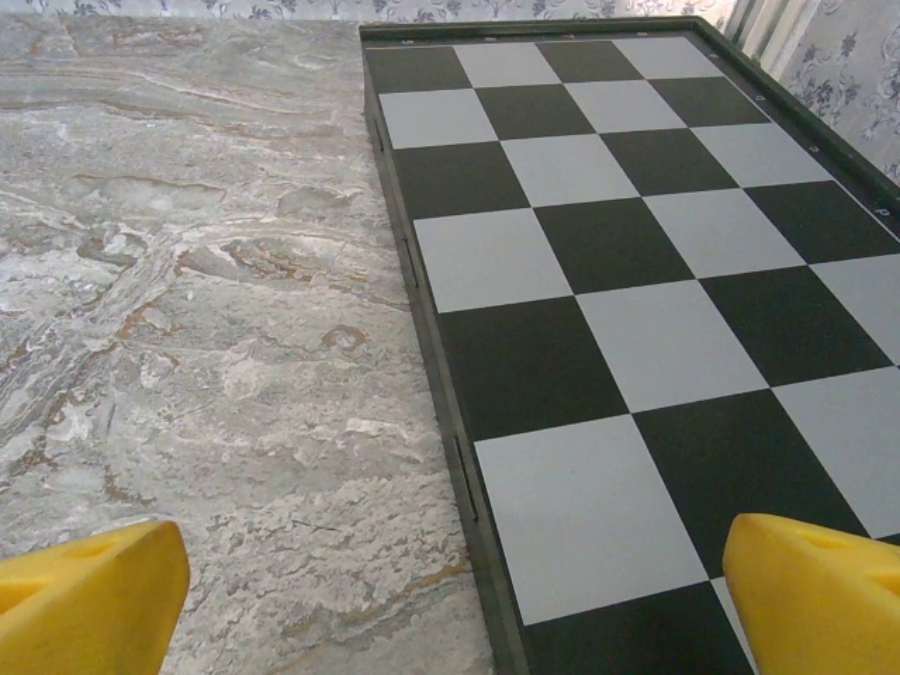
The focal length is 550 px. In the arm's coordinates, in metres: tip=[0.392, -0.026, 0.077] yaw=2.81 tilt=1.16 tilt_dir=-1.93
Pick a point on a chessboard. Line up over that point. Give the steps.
Chessboard: pixel (619, 281)
Going straight down, the gripper lands at: (444, 632)
Offset right in the picture ≈ 0.050 m
Offset up in the picture ≈ 0.084 m
Picture right, in the arm's axes = (cos(yaw), sin(yaw)) = (cos(2.81), sin(2.81)) = (-0.946, 0.326)
Picture up, in the arm's axes = (-sin(yaw), cos(yaw)) = (-0.326, -0.946)
Move = offset right * picture right + offset up * picture up = 0.050 * (-0.946, 0.326) + 0.084 * (-0.326, -0.946) = (-0.075, -0.063) m
Target = tip + move = (0.392, -0.026) + (-0.075, -0.063) = (0.317, -0.089) m
Distance to move = sqrt((-0.075)^2 + (-0.063)^2) = 0.098 m
Lined up to begin with (within 0.02 m)? 0.098 >= 0.02, so no
